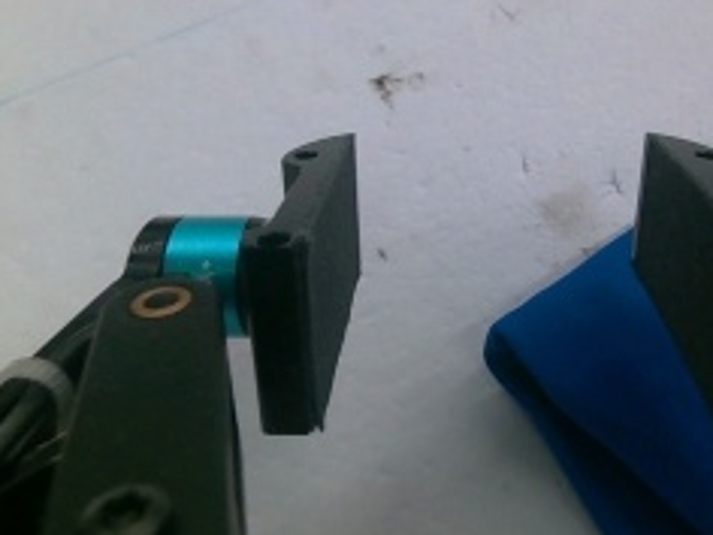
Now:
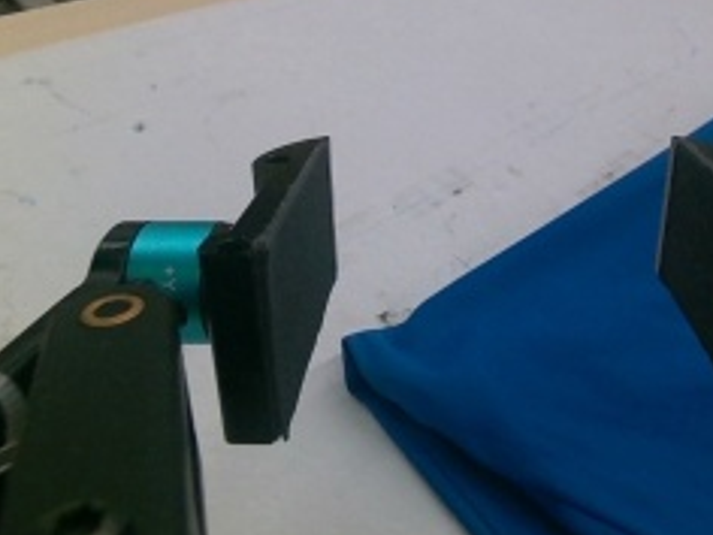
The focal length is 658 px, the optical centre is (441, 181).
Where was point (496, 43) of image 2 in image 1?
out of view
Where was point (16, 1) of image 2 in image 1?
out of view
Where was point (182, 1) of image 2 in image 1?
out of view
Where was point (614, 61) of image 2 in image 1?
out of view
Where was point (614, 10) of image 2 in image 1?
out of view
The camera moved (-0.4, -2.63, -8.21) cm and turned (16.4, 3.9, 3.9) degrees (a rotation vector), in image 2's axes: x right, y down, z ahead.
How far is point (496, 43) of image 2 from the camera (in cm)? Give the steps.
In image 1: out of view, so can't triangulate
Depth ≈ 39.5 cm
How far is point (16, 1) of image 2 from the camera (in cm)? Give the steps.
In image 1: out of view, so can't triangulate
Depth ≈ 158.1 cm
